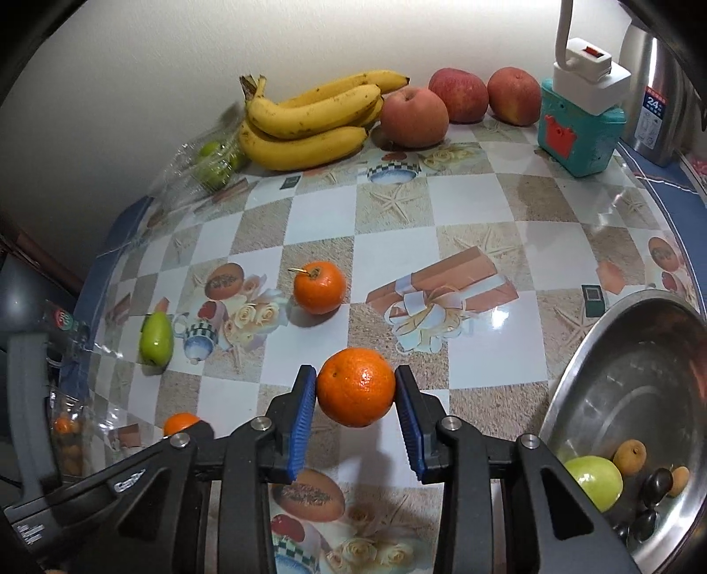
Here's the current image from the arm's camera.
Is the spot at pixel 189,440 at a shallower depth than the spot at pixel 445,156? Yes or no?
Yes.

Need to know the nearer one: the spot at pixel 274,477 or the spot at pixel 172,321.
spot at pixel 274,477

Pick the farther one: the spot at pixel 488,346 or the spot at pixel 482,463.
spot at pixel 488,346

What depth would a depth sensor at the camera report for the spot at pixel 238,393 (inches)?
8

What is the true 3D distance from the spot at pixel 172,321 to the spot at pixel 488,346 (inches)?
12

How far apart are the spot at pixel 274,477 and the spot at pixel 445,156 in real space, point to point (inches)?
11

